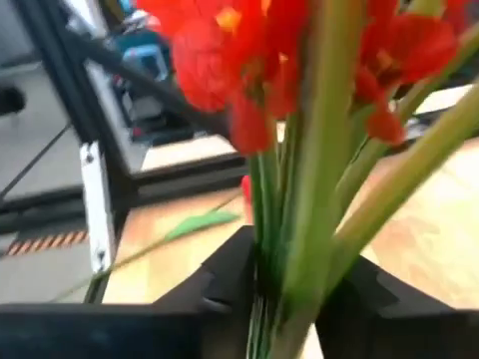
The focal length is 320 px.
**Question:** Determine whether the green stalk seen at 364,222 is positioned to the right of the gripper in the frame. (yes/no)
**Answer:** Yes.

